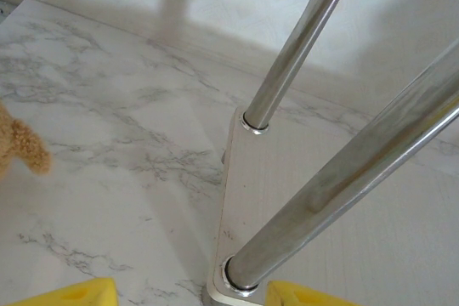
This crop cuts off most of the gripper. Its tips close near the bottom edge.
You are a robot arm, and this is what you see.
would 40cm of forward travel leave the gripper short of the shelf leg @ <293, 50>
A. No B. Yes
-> A.
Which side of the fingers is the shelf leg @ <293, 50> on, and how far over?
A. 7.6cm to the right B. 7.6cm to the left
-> A.
